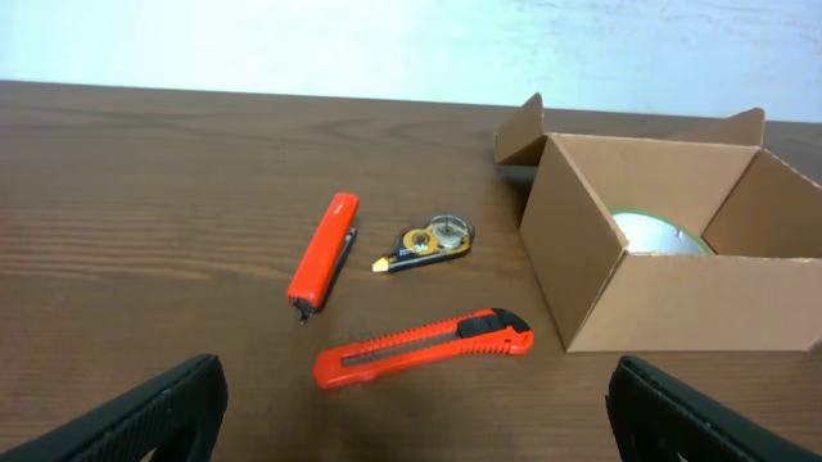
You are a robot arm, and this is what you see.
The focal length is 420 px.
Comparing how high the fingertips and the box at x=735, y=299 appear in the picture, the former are lower.
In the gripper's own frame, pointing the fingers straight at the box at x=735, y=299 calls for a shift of 19.8 centimeters right and 7.7 centimeters down.
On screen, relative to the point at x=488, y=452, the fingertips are higher.
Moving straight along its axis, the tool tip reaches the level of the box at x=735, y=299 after 14.0 centimeters.
